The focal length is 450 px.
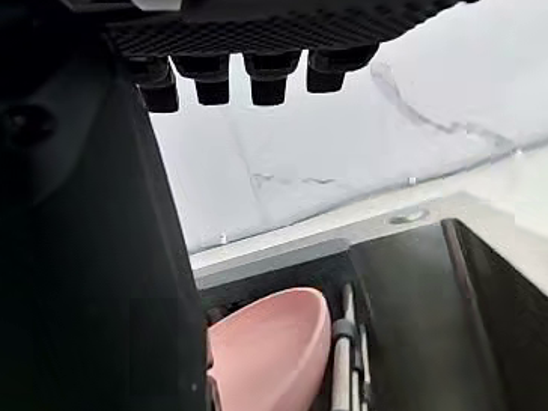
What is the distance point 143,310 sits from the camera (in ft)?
0.202

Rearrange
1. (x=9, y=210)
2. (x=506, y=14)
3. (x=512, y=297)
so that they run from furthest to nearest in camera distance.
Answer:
(x=506, y=14) > (x=512, y=297) > (x=9, y=210)

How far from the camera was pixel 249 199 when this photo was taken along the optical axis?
1.636 ft

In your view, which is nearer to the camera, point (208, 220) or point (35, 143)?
point (35, 143)

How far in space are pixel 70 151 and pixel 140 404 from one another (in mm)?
36

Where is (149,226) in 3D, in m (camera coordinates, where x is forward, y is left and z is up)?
(0.063, 0.018, -0.003)

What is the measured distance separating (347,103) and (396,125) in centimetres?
5.4

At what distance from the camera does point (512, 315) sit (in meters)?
0.212

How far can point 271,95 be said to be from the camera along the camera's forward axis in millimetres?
155

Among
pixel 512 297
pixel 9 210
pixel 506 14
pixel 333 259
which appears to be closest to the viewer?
pixel 9 210

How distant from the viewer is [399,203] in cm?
43.9

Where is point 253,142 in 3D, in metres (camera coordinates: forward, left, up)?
(0.486, 0.022, 0.068)

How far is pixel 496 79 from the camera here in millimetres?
443

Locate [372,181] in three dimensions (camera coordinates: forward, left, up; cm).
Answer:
(47.7, -10.0, 2.5)

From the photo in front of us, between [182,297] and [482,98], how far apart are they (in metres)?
0.450

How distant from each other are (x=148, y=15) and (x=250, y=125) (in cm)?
42.2

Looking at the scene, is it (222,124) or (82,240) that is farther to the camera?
(222,124)

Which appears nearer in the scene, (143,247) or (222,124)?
(143,247)

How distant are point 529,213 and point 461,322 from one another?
0.091 metres

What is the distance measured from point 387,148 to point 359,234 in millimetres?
179

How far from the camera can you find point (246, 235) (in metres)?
0.507

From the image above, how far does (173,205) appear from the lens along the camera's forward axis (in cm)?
8.1

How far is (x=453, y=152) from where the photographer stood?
46.1cm
